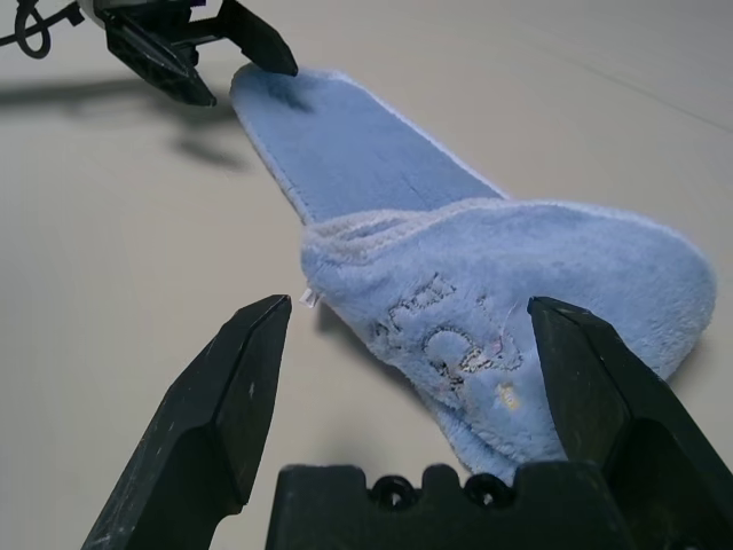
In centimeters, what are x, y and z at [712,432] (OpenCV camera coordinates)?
(14.2, 6.3, 18.0)

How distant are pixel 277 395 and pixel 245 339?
3.50 inches

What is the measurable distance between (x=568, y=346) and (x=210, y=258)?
0.181 m

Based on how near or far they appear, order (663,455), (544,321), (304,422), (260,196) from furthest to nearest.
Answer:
(260,196) → (304,422) → (544,321) → (663,455)

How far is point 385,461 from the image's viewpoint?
0.162 meters

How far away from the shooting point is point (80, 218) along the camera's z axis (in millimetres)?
246

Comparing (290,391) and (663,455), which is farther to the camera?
(290,391)

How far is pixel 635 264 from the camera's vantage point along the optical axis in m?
0.166

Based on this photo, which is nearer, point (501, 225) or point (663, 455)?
point (663, 455)

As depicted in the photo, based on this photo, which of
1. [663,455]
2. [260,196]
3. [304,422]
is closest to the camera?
[663,455]

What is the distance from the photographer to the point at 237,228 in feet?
0.815

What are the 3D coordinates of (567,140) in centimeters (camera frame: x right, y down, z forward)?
(16.5, -10.8, 35.9)

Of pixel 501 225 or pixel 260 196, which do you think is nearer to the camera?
pixel 501 225

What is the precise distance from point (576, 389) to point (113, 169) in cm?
28.9

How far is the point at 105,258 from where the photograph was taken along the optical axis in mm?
225

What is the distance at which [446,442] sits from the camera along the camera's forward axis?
6.64 inches

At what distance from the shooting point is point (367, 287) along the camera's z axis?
15.8 centimetres

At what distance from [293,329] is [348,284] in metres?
0.054

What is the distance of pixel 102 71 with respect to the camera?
38.7cm

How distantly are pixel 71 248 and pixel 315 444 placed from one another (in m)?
0.164

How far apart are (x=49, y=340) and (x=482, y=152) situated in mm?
288

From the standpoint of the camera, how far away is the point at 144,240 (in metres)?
0.237

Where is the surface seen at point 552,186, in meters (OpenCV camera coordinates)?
(0.130, -0.061, 0.306)
